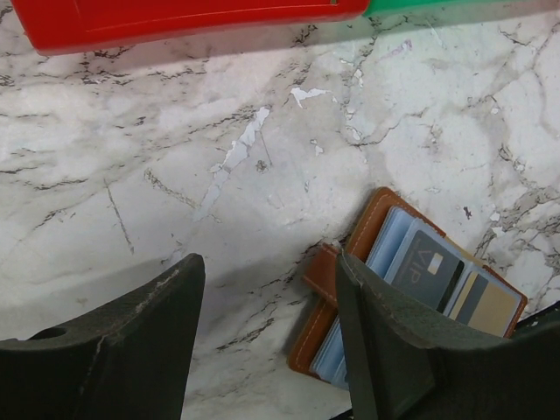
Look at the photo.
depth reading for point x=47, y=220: 145 millimeters
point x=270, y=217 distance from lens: 180 millimeters
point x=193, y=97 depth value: 160 millimeters
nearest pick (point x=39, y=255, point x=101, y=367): point x=101, y=367
